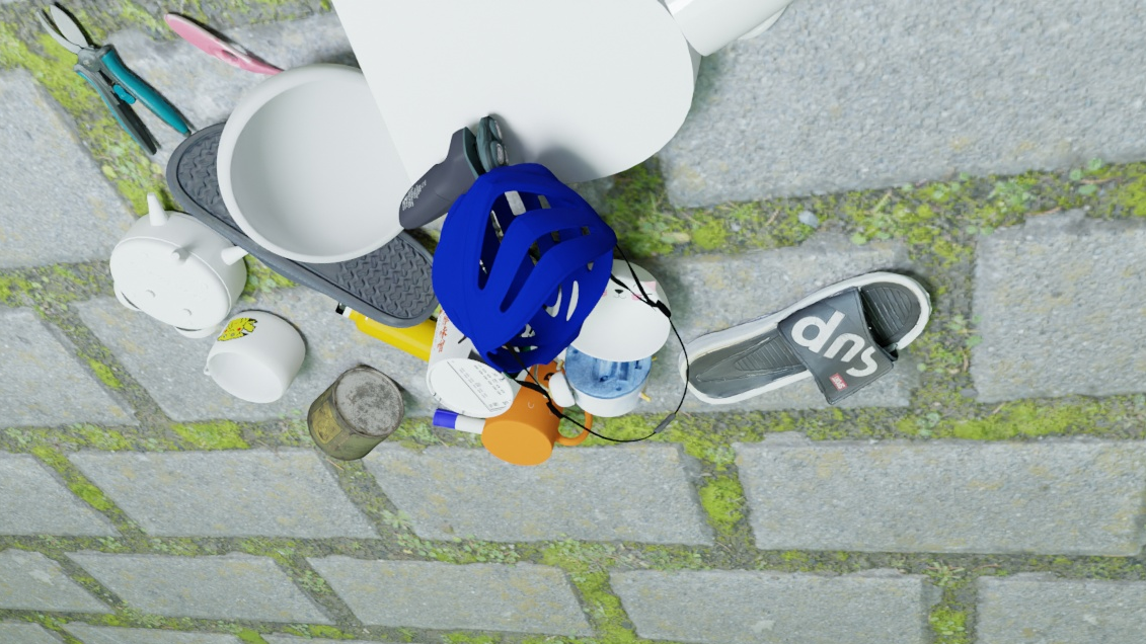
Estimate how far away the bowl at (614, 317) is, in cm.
90.1
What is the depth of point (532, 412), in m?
0.98
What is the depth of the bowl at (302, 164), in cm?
79.9
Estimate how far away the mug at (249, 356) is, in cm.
106.0
